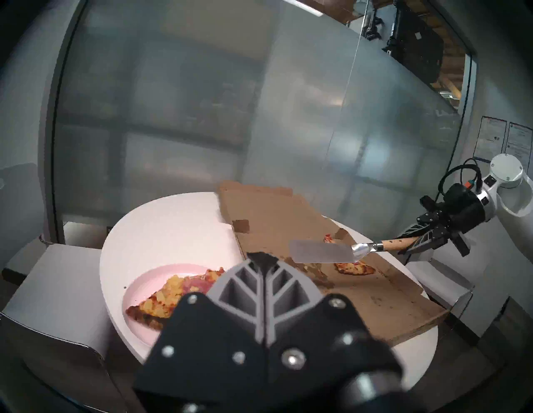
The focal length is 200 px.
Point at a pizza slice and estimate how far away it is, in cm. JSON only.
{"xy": [152, 313], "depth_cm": 26.6}
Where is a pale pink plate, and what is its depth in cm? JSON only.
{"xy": [154, 278], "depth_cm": 34.4}
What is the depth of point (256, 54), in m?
0.848
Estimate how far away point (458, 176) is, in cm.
146.3
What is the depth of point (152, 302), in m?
0.281
